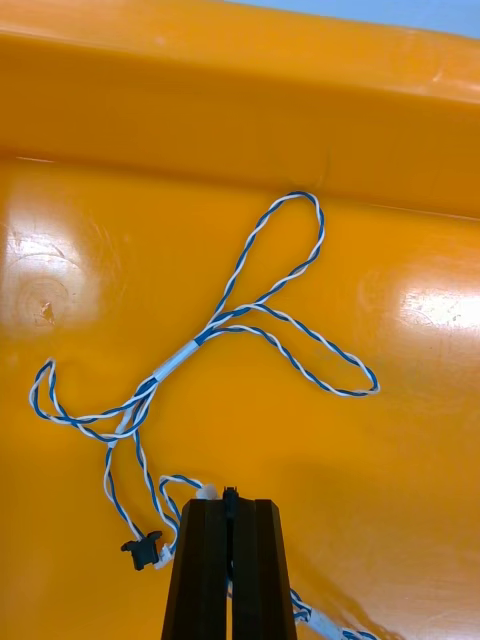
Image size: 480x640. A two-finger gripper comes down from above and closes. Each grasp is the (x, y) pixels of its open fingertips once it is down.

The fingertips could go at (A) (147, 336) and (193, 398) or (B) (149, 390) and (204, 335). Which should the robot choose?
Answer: A

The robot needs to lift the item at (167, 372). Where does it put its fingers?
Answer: [[153, 331], [200, 393]]

